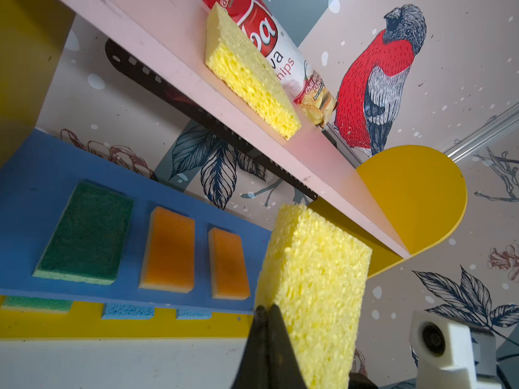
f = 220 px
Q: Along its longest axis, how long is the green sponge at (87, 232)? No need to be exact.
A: About 12 centimeters
